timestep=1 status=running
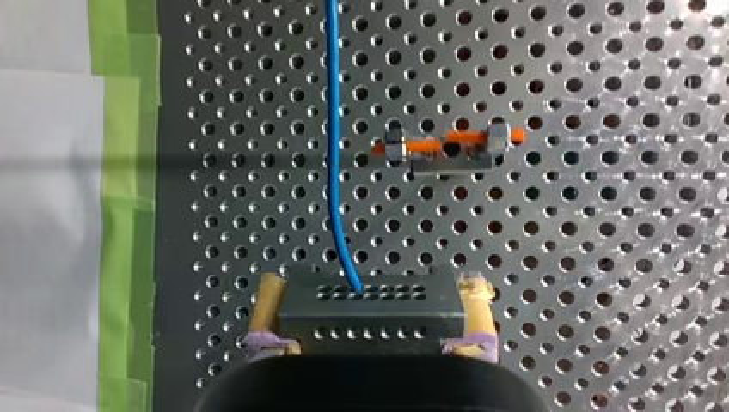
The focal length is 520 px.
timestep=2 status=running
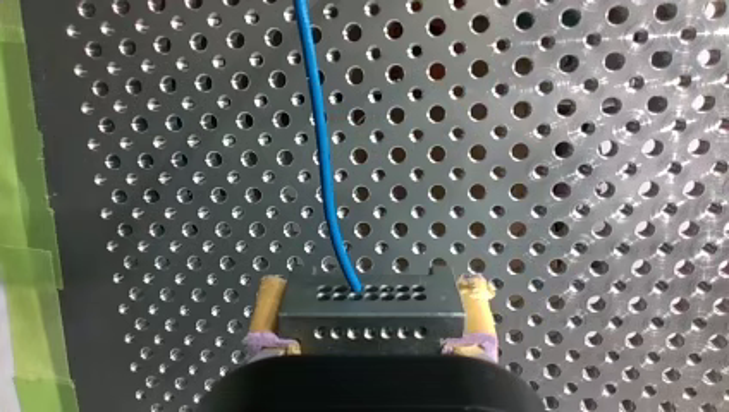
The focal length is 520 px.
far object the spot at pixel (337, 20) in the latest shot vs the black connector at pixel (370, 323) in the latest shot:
The spot at pixel (337, 20) in the latest shot
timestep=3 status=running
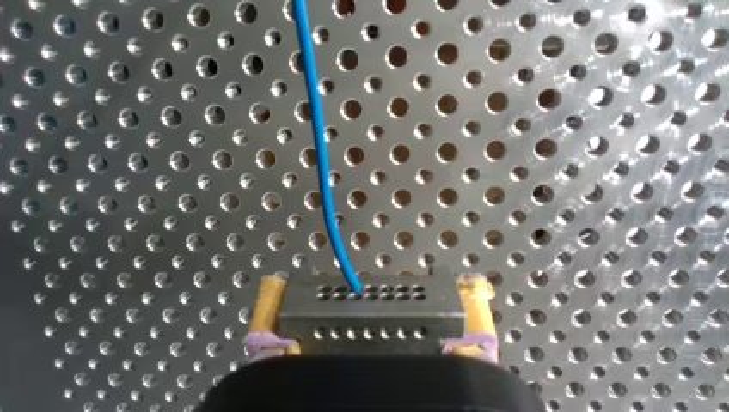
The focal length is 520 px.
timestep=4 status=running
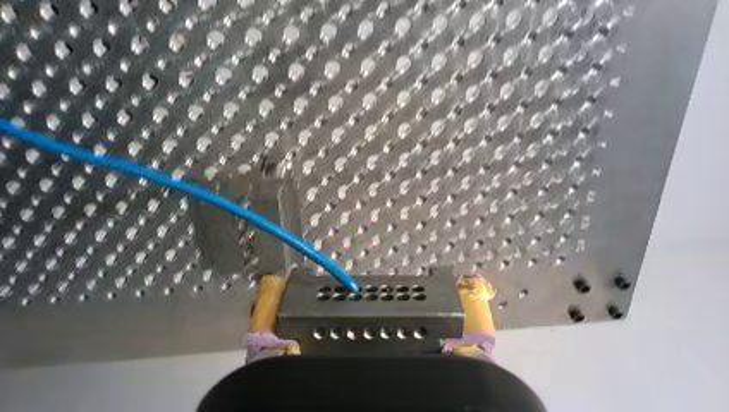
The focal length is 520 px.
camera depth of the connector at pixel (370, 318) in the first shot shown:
12.0 cm
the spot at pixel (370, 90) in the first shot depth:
31.0 cm
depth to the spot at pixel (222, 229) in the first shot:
33.7 cm
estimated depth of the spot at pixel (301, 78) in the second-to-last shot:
21.7 cm
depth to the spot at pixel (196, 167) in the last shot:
31.8 cm
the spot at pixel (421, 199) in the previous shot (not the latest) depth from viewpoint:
23.0 cm
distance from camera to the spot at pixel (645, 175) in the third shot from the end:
24.9 cm
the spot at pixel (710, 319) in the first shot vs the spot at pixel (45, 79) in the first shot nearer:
The spot at pixel (710, 319) in the first shot
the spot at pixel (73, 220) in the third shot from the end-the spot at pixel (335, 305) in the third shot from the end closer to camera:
The spot at pixel (335, 305) in the third shot from the end
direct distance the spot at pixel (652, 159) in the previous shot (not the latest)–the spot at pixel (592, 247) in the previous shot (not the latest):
4.4 cm
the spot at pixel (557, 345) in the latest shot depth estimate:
42.5 cm
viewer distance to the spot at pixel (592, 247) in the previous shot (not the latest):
22.9 cm
